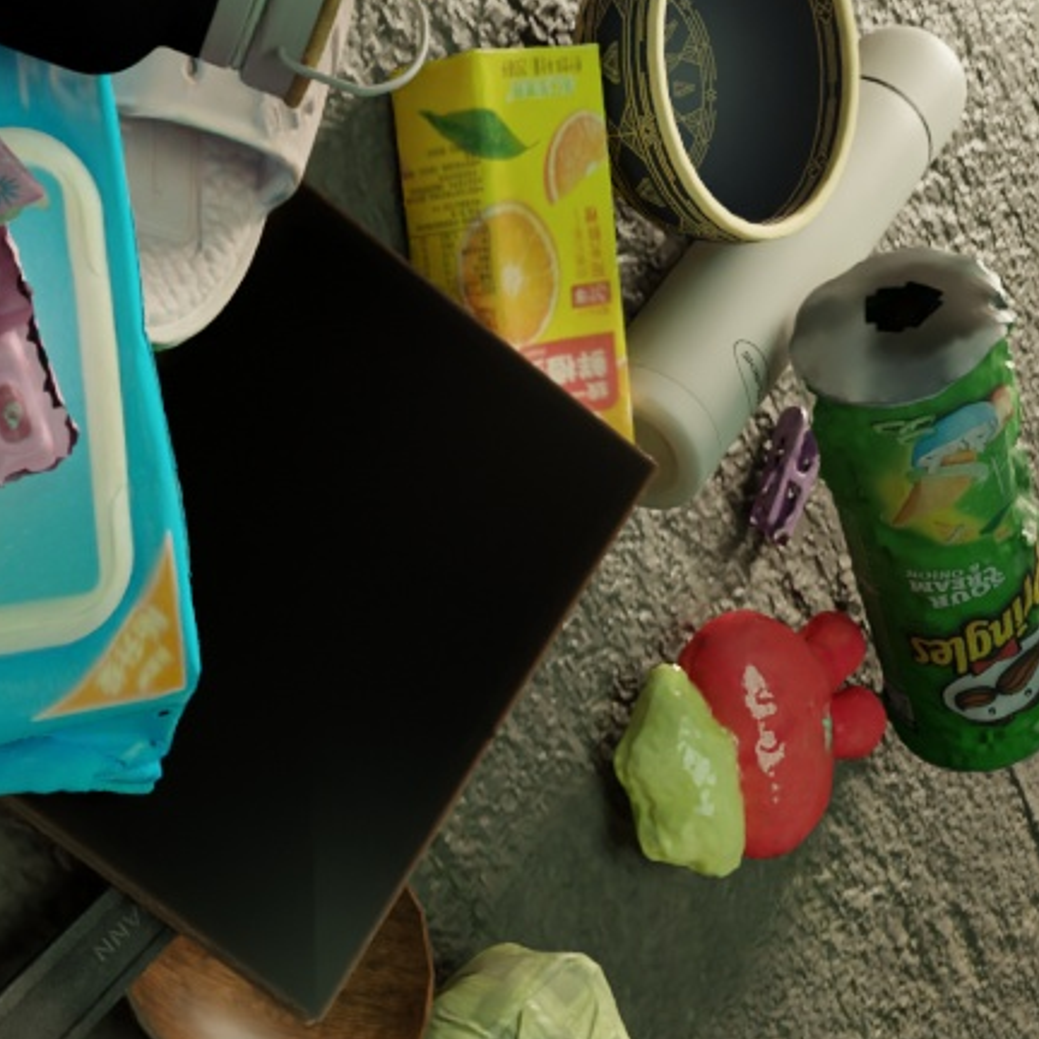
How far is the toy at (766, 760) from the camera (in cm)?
79.9
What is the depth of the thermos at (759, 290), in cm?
78.0
